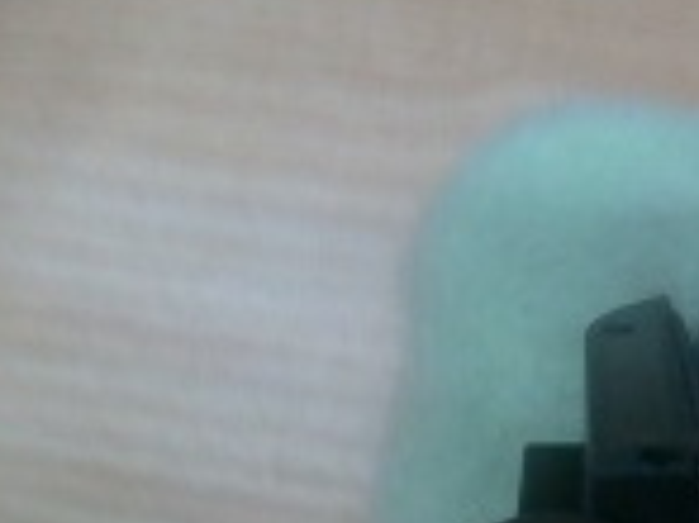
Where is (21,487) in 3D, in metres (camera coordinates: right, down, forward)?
(-0.042, 0.030, 0.146)

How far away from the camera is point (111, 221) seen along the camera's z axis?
6.59 inches

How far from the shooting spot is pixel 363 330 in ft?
0.47

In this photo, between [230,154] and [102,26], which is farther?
[102,26]

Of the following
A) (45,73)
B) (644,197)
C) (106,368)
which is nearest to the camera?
(644,197)

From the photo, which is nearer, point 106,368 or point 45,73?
point 106,368

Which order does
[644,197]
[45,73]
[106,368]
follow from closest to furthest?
[644,197]
[106,368]
[45,73]

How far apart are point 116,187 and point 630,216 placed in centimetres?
8.1

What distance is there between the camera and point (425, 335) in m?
0.14

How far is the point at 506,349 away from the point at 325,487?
31 mm

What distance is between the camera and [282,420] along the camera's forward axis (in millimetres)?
141

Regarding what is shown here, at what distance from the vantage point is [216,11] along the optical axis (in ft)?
0.61

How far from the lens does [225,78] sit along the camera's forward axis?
178 mm

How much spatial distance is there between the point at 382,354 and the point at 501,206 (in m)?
0.03

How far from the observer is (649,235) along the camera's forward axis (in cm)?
12.6

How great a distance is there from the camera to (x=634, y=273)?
0.12 m

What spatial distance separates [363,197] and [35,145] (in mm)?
56

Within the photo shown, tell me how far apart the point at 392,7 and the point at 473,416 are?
85 mm

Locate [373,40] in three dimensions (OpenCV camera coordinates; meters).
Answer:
(0.005, -0.036, 0.174)

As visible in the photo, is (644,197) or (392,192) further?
(392,192)

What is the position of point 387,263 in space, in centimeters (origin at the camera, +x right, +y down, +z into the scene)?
(0.6, 0.0, 15.0)

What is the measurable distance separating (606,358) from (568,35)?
0.279ft

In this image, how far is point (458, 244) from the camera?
0.464ft
